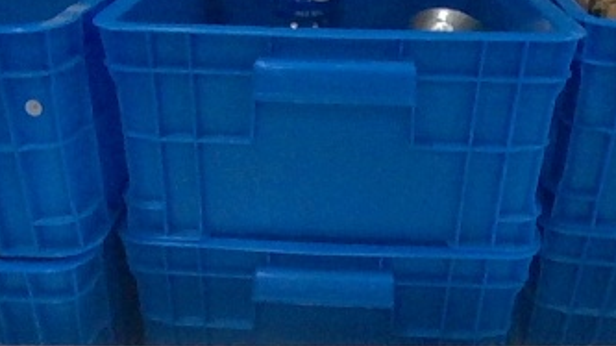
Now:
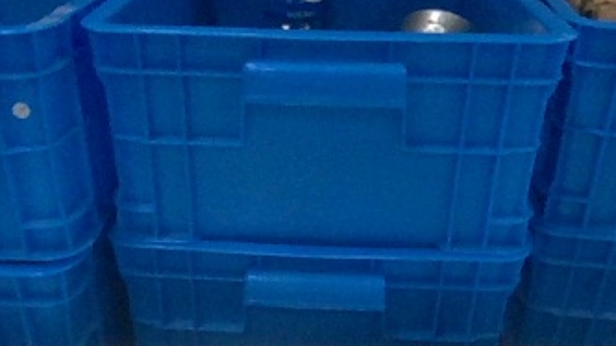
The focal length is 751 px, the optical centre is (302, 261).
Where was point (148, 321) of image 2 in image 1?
[158, 317]
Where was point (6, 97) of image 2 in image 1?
[19, 94]
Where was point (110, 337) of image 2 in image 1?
[119, 334]
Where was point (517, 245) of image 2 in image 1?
[525, 242]
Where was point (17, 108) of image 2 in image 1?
[29, 105]
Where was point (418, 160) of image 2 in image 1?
[427, 157]
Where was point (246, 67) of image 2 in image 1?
[257, 65]
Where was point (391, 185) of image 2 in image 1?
[400, 183]
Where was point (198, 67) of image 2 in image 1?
[209, 65]
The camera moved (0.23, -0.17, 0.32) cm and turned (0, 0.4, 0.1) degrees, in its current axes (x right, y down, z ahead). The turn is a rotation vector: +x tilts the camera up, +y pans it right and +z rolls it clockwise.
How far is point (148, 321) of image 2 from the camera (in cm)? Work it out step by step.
Same point in image 1: (158, 317)
Lens distortion: small
Corrected for the turn = (158, 317) rotated by (0, -0.4, -0.1) degrees = (153, 317)
Shift in x = 153 - 148 = 5 px, too small to triangulate
Depth ≈ 58.8 cm
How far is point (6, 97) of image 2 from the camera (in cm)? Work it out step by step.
Same point in image 1: (19, 94)
Lens distortion: small
Corrected for the turn = (19, 94) rotated by (0, -0.4, -0.1) degrees = (13, 94)
Shift in x = 13 - 6 = 7 px, too small to triangulate
Depth ≈ 45.5 cm
